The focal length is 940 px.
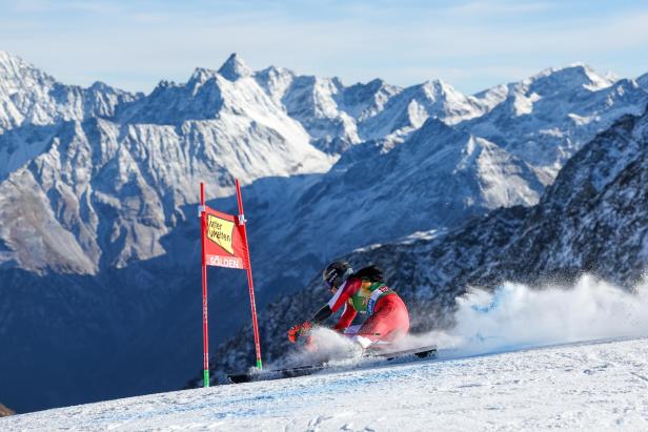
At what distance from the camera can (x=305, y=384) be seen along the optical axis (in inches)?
671

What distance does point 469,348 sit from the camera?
2038cm

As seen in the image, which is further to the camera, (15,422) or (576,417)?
(15,422)

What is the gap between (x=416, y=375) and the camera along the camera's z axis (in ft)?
53.0

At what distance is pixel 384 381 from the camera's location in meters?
16.0

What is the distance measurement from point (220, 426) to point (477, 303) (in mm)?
11598

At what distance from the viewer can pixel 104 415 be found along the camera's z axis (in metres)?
15.9

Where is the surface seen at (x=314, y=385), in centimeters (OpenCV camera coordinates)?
(-18, 300, 1669)

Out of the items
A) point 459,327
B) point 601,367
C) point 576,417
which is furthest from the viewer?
point 459,327

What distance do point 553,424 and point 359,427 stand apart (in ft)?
7.92

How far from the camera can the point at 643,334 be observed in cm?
1894

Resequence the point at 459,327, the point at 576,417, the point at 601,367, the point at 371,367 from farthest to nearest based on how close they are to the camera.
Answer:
1. the point at 459,327
2. the point at 371,367
3. the point at 601,367
4. the point at 576,417

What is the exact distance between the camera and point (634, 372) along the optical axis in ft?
46.2

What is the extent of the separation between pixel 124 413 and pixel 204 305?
737cm

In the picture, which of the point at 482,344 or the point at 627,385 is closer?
the point at 627,385

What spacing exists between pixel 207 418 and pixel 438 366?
16.6 feet

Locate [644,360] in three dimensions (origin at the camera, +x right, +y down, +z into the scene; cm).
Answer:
(512, 230, 1507)

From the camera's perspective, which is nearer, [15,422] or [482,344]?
[15,422]

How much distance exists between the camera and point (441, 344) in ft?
71.7

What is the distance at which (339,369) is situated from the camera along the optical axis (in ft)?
64.3

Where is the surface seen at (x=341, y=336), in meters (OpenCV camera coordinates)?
(0.39, 2.71, 21.12)

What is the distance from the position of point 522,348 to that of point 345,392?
17.8ft

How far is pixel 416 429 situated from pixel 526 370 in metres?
4.16
